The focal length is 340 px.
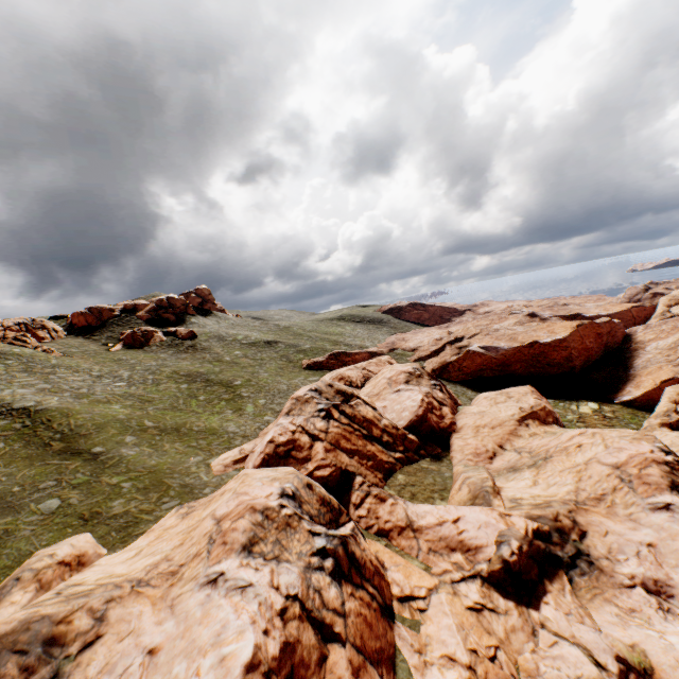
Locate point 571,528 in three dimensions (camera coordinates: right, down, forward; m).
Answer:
(15.66, 12.79, 22.94)

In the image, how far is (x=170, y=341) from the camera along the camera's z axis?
63156mm

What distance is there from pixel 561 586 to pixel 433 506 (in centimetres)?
856

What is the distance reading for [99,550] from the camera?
68.2 feet

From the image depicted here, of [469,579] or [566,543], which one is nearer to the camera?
[469,579]

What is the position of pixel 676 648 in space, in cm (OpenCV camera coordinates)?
(1611, 1479, 1623)

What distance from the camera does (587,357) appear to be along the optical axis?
60188 mm

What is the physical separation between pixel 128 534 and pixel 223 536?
1024 cm

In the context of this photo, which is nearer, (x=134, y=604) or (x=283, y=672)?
(x=283, y=672)

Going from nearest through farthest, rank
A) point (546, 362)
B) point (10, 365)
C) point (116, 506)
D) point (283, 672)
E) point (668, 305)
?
point (283, 672)
point (116, 506)
point (10, 365)
point (546, 362)
point (668, 305)

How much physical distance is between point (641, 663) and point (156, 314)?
7729cm

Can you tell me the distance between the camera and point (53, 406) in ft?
113

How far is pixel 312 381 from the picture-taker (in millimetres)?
54125

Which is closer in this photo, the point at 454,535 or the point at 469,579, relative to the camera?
the point at 469,579

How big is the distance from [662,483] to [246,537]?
89.3 feet

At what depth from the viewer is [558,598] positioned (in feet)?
63.0

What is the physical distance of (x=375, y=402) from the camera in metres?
43.5

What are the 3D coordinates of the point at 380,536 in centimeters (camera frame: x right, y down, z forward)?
(293, 1411, 2434)

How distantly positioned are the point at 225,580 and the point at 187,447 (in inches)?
821

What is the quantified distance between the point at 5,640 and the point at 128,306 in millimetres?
67219

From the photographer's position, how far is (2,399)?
3450 centimetres

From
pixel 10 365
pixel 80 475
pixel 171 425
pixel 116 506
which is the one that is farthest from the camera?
pixel 10 365

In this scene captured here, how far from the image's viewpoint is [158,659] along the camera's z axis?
13.0m
